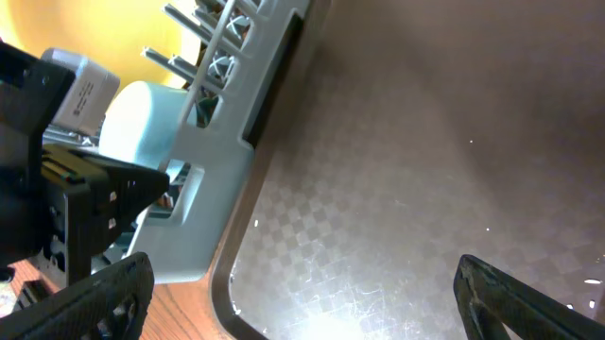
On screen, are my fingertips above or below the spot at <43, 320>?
above
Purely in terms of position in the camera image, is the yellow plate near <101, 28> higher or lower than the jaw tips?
higher
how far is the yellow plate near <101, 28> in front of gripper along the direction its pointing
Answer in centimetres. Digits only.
27.2
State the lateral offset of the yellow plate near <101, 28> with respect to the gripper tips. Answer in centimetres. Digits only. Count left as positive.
20.7
